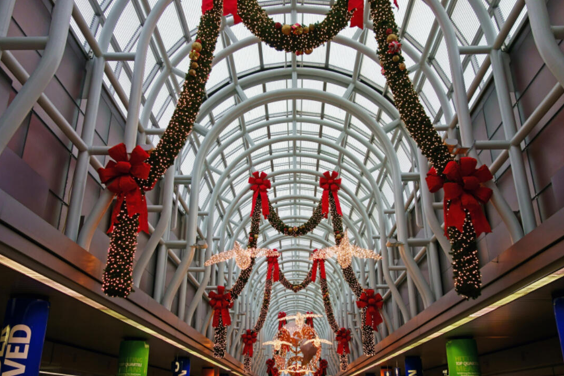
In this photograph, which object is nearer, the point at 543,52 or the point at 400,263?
the point at 543,52

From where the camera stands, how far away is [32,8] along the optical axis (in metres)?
10.9

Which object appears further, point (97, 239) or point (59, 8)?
point (97, 239)

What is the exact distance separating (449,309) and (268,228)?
3349 centimetres

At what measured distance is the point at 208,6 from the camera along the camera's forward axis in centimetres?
1028

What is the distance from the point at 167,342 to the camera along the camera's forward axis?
17897 millimetres

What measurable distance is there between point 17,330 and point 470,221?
30.5ft

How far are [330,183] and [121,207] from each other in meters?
11.6

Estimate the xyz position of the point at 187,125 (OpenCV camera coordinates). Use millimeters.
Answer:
(-2075, -1356, 10189)

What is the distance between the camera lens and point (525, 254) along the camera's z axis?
27.8 feet

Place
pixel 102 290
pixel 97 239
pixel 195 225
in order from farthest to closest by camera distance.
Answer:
1. pixel 195 225
2. pixel 97 239
3. pixel 102 290

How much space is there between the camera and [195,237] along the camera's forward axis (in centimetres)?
1920

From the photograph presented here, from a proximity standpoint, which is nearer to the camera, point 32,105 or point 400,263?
point 32,105

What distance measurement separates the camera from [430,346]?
62.6 ft

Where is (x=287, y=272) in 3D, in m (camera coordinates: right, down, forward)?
(0.75, 11.06, 60.44)

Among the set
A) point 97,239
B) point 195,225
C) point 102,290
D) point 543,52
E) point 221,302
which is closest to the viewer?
point 543,52

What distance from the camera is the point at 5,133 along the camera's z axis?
7797mm

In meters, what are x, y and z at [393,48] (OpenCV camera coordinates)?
(2.31, -2.87, 9.68)

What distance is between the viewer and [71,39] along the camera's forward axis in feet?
42.3

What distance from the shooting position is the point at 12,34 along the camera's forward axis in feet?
32.6

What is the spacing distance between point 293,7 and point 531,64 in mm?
11142

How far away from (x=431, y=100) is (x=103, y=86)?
14.0 m

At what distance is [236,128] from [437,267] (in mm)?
15977
